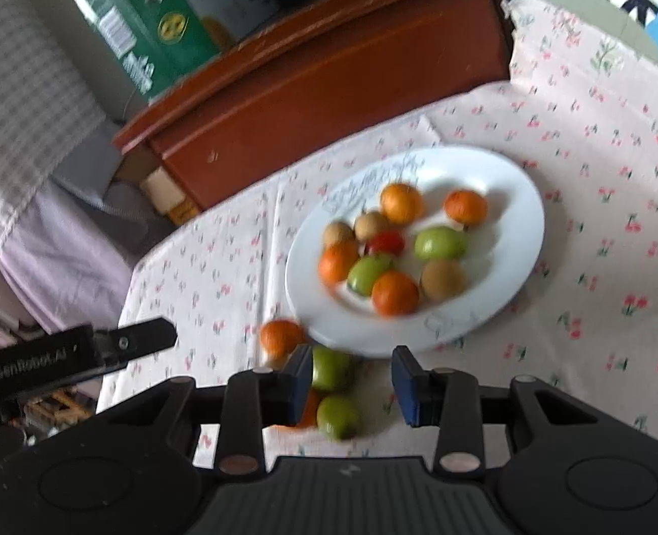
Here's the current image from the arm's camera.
Which sits in front relative to the camera, point column 427, row 320 or point column 383, row 172?
=> point column 427, row 320
What's the length of the vector from point column 383, row 172 to point column 221, row 382? Use cm. Roughly is fine. Number only.
=> 23
Which is nearer to us in this shot, point column 221, row 382 or point column 532, row 424?
=> point column 532, row 424
